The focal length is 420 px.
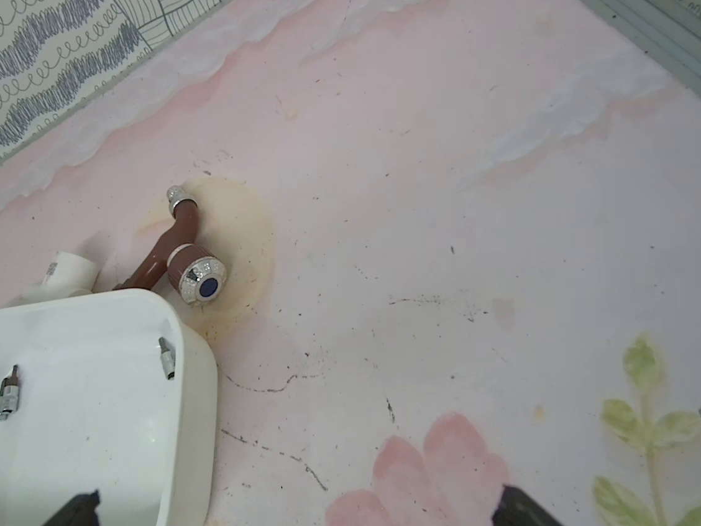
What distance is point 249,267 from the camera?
12.50 inches

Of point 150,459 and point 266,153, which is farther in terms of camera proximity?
point 266,153

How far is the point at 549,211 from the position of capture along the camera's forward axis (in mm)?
282

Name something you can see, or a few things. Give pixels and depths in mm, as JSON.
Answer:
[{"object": "white storage box", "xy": [35, 466], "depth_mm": 291}, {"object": "brown tap-like fitting", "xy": [183, 253], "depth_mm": 293}]

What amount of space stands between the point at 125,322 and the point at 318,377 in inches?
5.81

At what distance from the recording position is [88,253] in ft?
1.197

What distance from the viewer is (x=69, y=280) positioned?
0.317m

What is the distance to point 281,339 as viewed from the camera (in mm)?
289

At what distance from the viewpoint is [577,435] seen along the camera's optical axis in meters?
0.234

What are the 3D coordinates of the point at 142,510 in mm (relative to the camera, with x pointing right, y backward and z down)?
(-141, -262, 156)

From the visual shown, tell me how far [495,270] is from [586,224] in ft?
0.187

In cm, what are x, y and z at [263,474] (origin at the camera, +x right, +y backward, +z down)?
(-5.6, -25.7, 12.5)

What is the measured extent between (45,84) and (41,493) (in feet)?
1.360

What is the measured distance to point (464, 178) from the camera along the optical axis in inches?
11.98

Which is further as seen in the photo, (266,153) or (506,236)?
(266,153)

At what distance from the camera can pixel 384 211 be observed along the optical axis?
30.9cm

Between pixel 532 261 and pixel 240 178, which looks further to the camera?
pixel 240 178

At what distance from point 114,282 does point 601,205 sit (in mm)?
367
